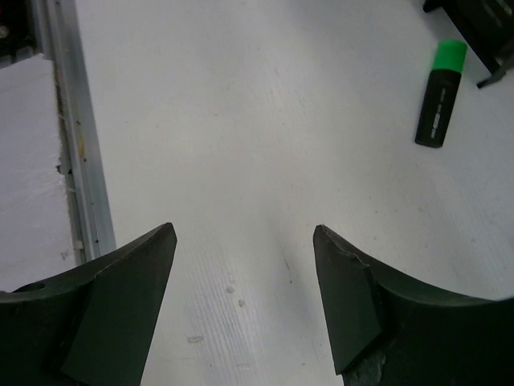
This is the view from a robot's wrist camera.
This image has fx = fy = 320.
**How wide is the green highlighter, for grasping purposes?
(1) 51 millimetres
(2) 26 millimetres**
2

